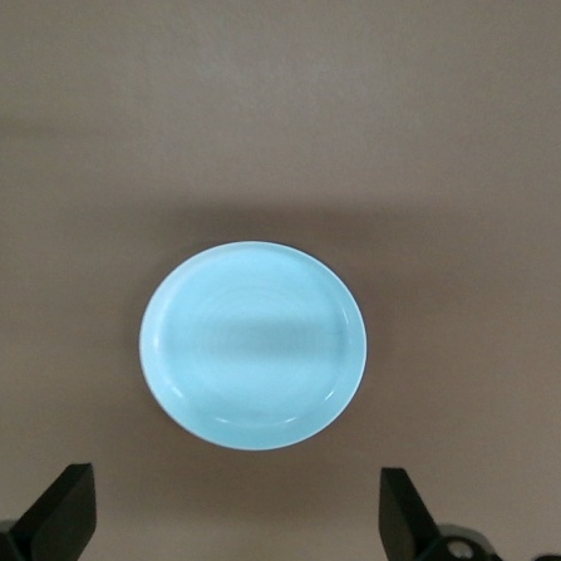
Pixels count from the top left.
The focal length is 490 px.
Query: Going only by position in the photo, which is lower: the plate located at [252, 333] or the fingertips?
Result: the fingertips
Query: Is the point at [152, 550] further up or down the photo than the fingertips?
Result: down
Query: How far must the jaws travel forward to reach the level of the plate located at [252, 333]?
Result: 246 millimetres
